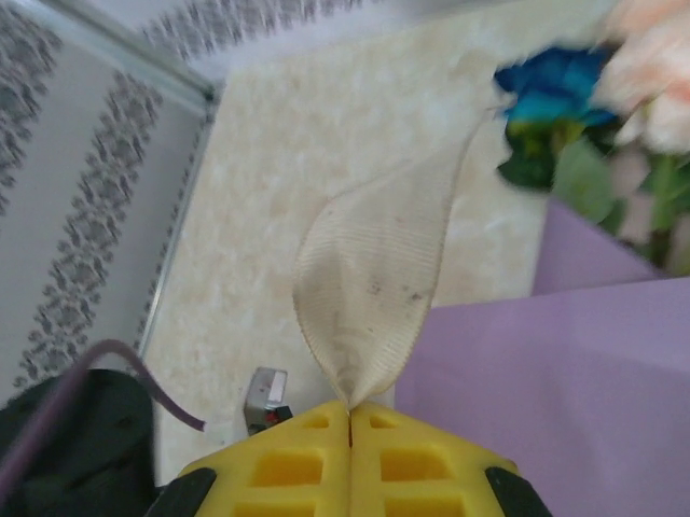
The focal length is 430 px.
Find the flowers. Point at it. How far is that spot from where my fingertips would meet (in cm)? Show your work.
Where the fingertips would meet: at (348, 423), depth ≈ 9.3 cm
Flowers: at (544, 91), depth ≈ 24.4 cm
Forward = object depth - fingertip depth = 24.4 - 9.3 = 15.1 cm
Right of the fingertips ≈ 11.5 cm
Down from the fingertips ≈ -13.5 cm
Straight-line distance = sqrt(forward^2 + right^2 + down^2) = sqrt(15.1^2 + 11.5^2 + (-13.5)^2) = 23.3 cm
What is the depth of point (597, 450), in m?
0.203
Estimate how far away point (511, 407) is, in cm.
24.4
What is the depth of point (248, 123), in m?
0.523
